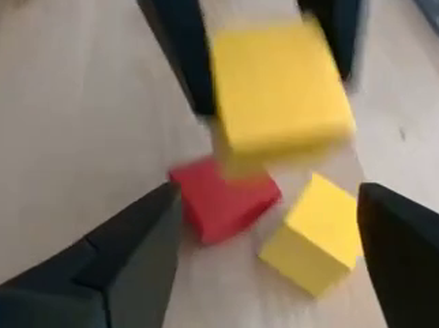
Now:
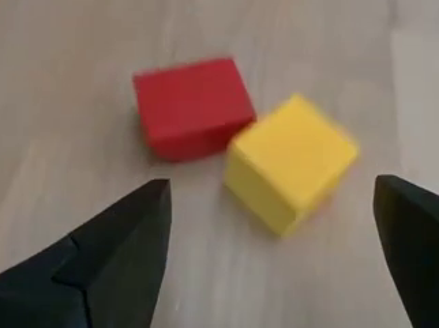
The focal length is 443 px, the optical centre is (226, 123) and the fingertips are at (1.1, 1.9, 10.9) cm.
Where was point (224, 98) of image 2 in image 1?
[255, 182]
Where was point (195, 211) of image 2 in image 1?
[239, 285]
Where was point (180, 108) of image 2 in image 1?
[221, 194]
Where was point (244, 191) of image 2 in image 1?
[281, 261]
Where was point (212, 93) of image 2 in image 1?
[241, 177]
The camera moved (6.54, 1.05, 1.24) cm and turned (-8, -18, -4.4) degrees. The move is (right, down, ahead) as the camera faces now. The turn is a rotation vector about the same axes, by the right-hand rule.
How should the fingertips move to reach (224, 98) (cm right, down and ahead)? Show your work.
In image 1: (255, 182)
Lens distortion: small
With the camera's turn undone = (255, 182) rotated by (8, 18, 4.4) degrees = (399, 129)
Parallax in x = 399 - 224 = 175 px
Pixels from centre = 399 - 226 = 173 px
Depth = (focal length * move right - pixels from centre * move ahead) / parallax = (443 * 6.54 - 173 * 1.24) / 175 = (2897.22 - 214.52) / 175 = 2682.7 / 175 = 15.3 cm
Right of the camera = (x - centre x) * depth / focal length = (224 - 226) * 15.3 / 443 = -0.1 cm
Down from the camera = (y - centre y) * depth / focal length = (98 - 123) * 15.3 / 443 = -0.9 cm
Offset = (right, down, depth) - fingertips = (-0.1, -0.9, 15.3) - (1.1, 1.9, 10.9) = (-1.2, -2.8, 4.4) cm
Would the fingertips close on that exact spot? no
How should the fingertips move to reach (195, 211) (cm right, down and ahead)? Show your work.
In image 1: (239, 285)
Lens distortion: small
With the camera's turn undone = (239, 285) rotated by (8, 18, 4.4) degrees = (370, 230)
Parallax in x = 370 - 195 = 175 px
Pixels from centre = 370 - 226 = 144 px
Depth = (focal length * move right - pixels from centre * move ahead) / parallax = (443 * 6.54 - 144 * 1.24) / 175 = (2897.22 - 178.56) / 175 = 2718.66 / 175 = 15.5 cm
Right of the camera = (x - centre x) * depth / focal length = (195 - 226) * 15.5 / 443 = -1.1 cm
Down from the camera = (y - centre y) * depth / focal length = (211 - 123) * 15.5 / 443 = 3.1 cm
Offset = (right, down, depth) - fingertips = (-1.1, 3.1, 15.5) - (1.1, 1.9, 10.9) = (-2.2, 1.2, 4.6) cm
Would the fingertips close on that exact spot? no
